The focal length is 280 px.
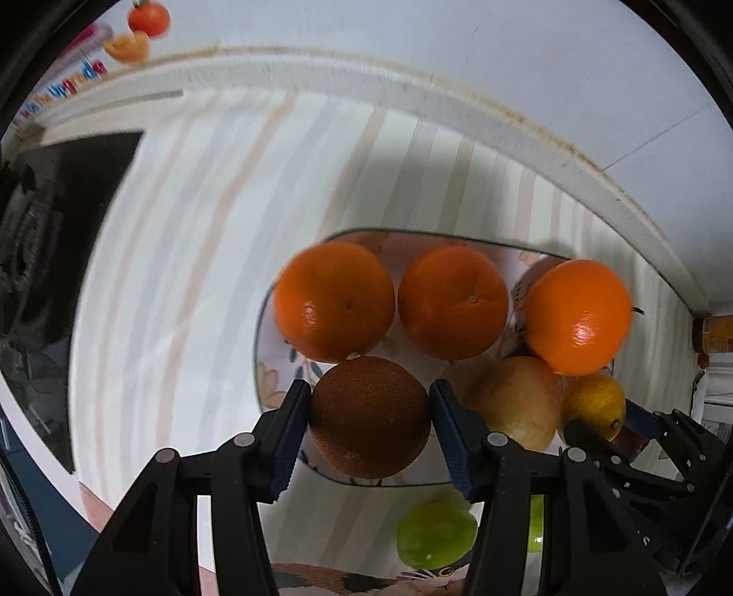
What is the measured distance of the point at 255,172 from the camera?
18.5cm

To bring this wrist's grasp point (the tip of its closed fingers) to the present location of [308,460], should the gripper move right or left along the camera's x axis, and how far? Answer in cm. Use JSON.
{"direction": "left", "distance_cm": 3.6}

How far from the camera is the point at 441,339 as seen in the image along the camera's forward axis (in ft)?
0.46

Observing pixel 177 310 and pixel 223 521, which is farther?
pixel 177 310

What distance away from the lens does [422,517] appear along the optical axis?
0.501ft

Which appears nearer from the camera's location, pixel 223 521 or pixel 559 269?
pixel 223 521

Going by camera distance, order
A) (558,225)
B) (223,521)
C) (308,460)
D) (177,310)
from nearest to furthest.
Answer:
(223,521) < (308,460) < (177,310) < (558,225)

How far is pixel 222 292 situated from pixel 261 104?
173 millimetres

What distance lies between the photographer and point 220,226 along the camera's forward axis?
181 mm

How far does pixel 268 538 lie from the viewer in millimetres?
167

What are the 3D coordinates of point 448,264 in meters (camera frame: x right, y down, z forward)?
(0.040, -0.023, 0.136)

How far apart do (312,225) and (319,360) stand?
0.321 ft

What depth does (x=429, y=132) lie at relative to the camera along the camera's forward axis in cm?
19.9

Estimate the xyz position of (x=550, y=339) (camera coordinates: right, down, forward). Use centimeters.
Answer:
(10.6, 1.6, 13.8)

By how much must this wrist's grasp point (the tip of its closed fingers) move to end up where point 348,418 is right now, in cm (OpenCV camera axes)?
(-0.7, 0.5, -3.2)

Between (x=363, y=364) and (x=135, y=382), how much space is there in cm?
19.9

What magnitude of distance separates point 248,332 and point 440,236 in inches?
5.48

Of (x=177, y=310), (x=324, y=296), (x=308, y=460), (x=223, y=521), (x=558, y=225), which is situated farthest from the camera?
(x=558, y=225)

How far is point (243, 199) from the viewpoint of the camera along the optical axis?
183 millimetres

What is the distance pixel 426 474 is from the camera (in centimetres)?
15.8

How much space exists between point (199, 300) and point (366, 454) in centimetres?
15.8

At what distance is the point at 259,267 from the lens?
182 millimetres

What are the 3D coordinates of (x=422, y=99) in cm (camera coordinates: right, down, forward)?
(4.3, -16.9, 17.5)

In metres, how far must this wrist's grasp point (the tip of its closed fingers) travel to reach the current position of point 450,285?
0.06

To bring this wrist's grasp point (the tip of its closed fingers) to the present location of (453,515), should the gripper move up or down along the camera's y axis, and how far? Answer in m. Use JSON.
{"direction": "down", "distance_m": 0.106}

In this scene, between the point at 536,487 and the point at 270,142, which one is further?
the point at 270,142

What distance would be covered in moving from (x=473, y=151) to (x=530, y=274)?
11.6 cm
